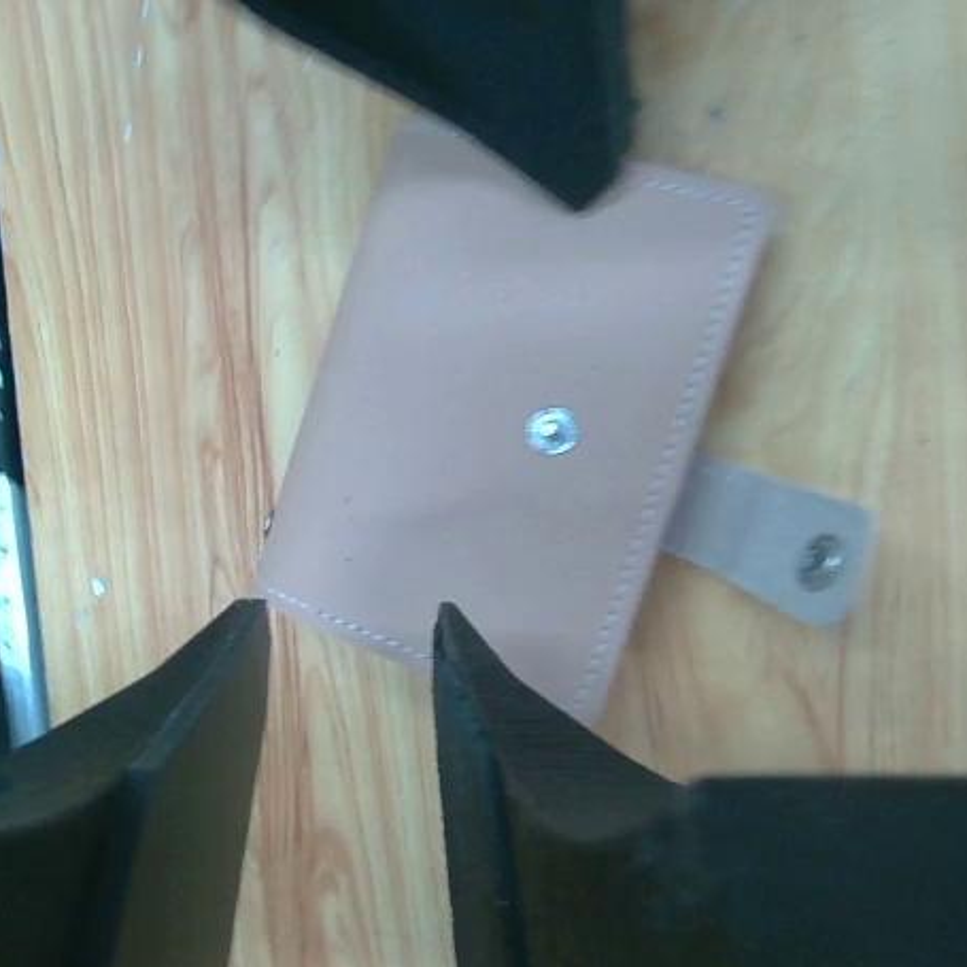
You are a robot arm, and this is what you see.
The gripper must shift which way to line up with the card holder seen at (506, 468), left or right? right
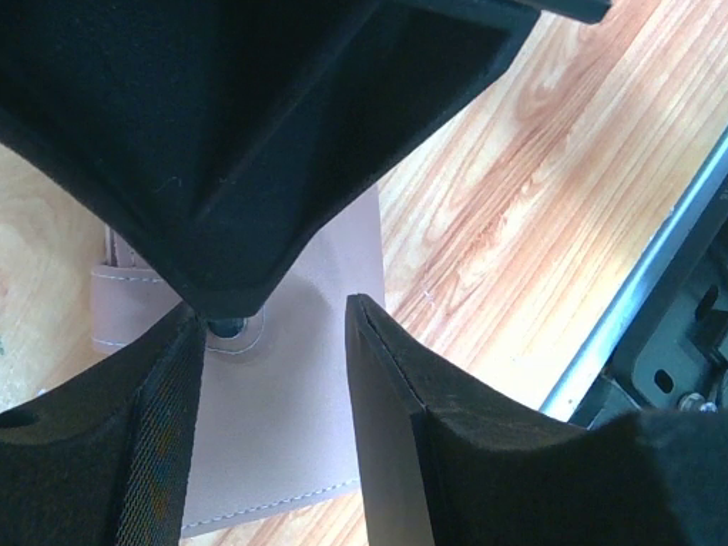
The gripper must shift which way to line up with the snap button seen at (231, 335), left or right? left
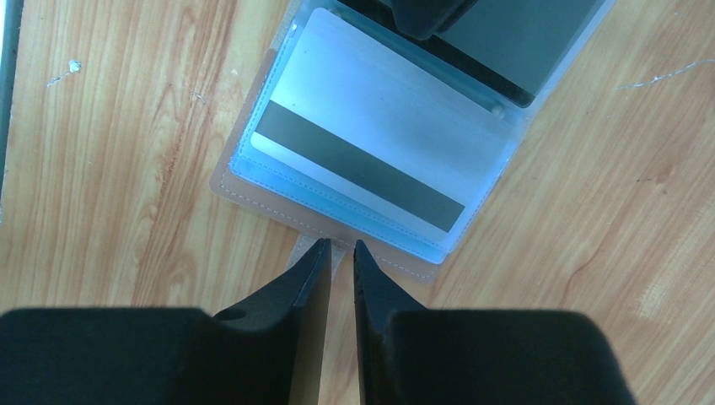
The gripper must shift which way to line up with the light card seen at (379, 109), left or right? right
